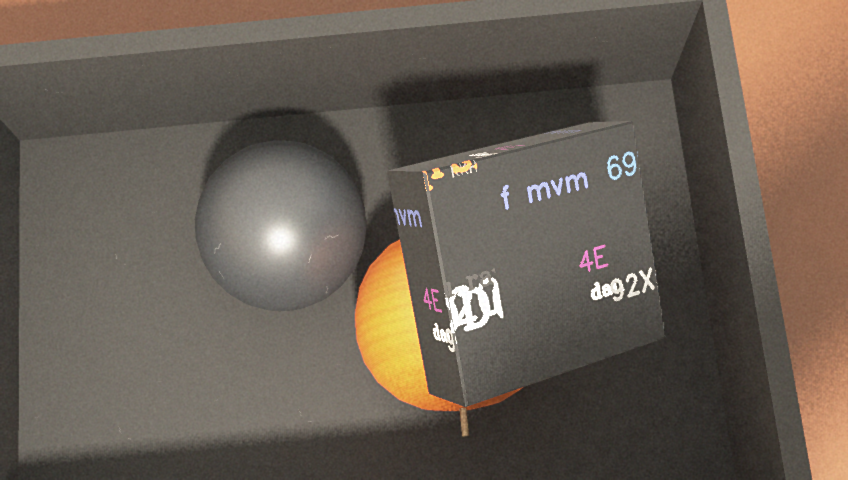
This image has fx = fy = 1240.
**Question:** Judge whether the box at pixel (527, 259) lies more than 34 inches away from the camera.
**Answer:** no

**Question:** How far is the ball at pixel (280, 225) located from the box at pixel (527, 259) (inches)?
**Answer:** Around 3.9 inches.

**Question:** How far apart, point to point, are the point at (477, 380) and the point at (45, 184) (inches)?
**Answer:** Just about 9.1 inches.

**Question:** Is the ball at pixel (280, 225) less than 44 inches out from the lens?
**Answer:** yes

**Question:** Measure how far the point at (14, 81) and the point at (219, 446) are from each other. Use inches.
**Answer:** About 6.4 inches, straight-line.

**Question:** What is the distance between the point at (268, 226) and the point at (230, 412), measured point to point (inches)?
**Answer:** Roughly 3.5 inches.

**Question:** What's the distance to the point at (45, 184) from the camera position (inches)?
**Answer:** Roughly 20.9 inches from the viewpoint.

